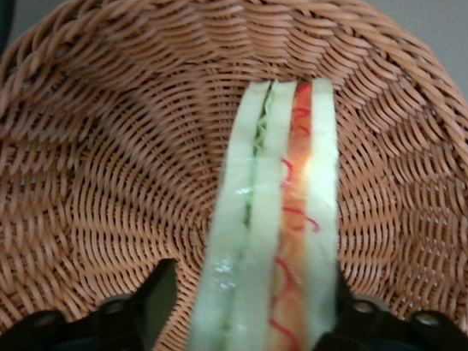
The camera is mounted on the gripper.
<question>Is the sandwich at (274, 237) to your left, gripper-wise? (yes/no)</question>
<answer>no</answer>
